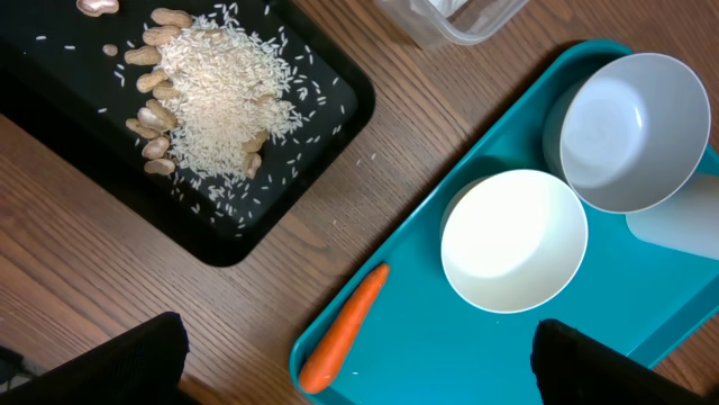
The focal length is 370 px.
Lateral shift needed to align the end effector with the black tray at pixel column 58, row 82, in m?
left 0.229
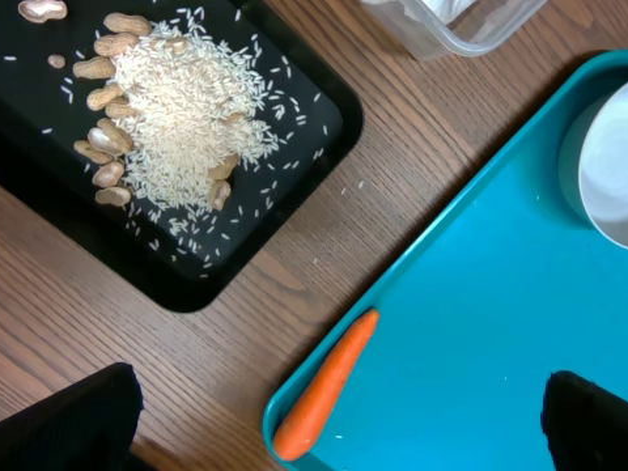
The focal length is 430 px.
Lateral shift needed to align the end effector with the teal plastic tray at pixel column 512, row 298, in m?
right 0.136
